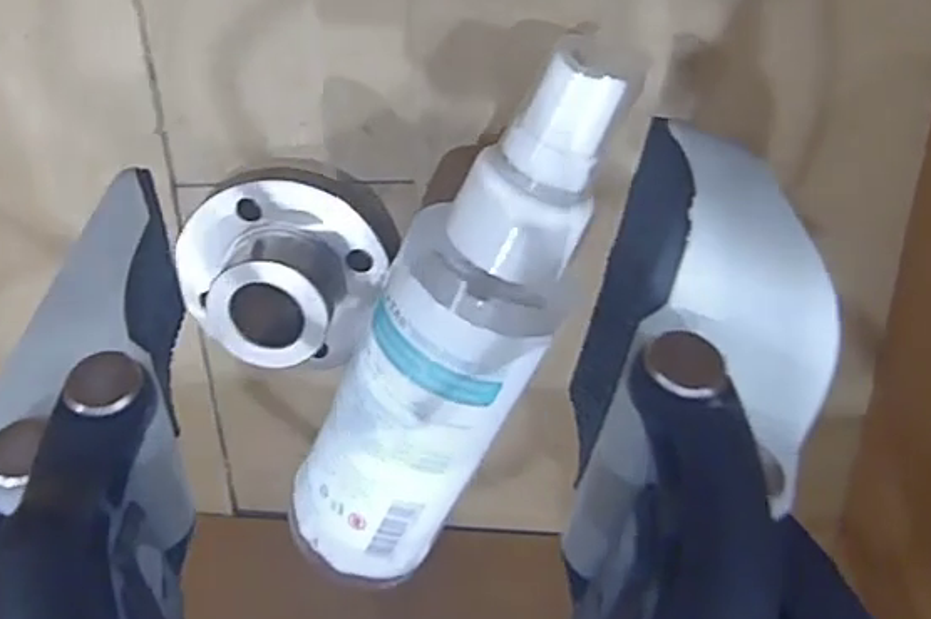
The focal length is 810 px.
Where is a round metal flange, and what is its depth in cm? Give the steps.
Position in the image: (280, 281)
Edge pixels: (233, 357), (321, 174)
Size in pixels = sqrt((321 - 233)^2 + (357 - 174)^2) = 203 px
Real size: about 5.2 cm
Depth = focal length * real size / size in pixels = 810 * 5.2 / 203 = 20.7 cm
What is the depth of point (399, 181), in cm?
20.7
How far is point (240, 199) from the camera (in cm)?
20.7
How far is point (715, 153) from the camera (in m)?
0.11
